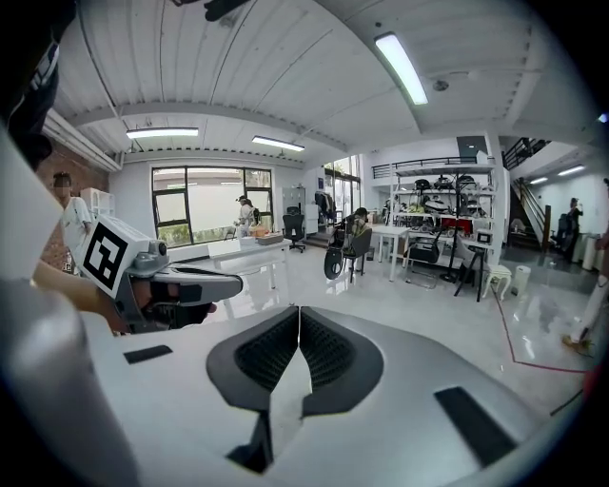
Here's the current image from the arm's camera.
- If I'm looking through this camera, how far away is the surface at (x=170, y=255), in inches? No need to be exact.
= 115
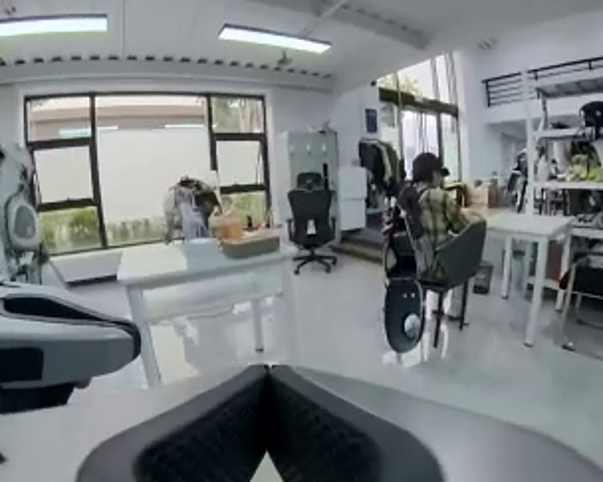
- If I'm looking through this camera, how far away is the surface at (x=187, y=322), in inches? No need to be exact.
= 95
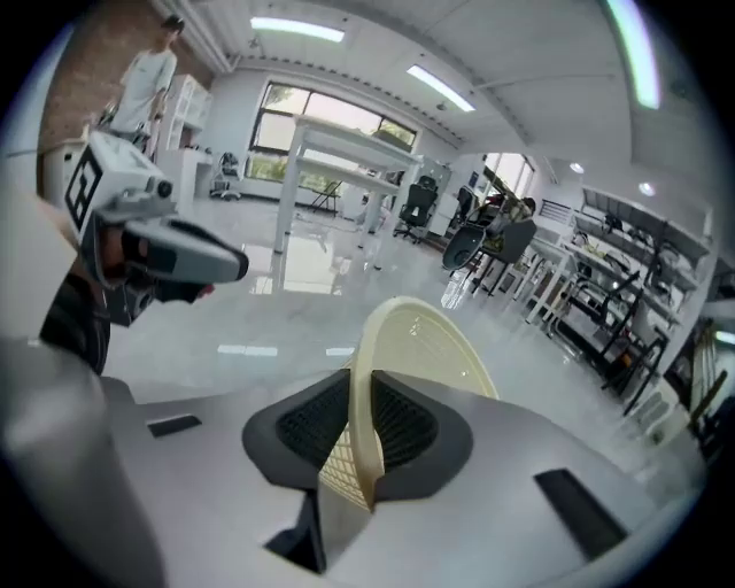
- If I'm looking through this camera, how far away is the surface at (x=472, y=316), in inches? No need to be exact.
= 41
